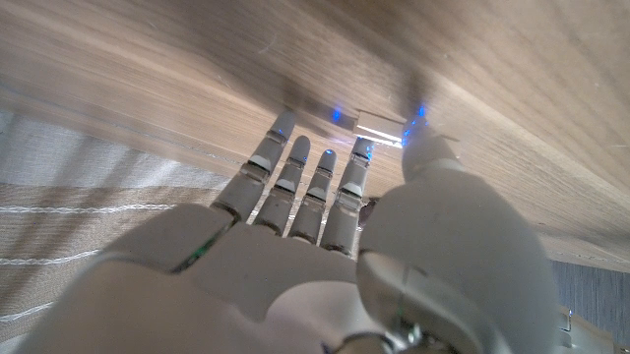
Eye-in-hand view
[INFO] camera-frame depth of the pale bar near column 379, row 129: 149 mm
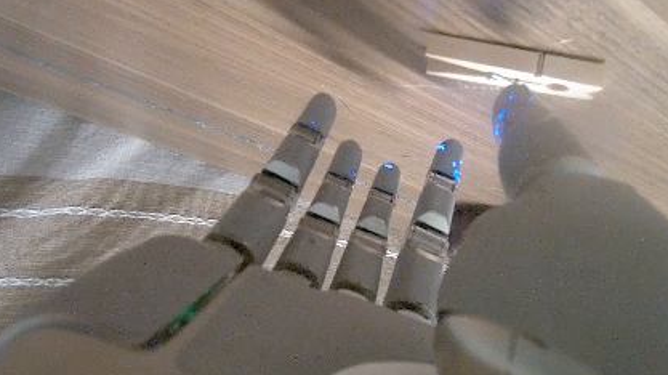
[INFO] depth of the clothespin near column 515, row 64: 144 mm
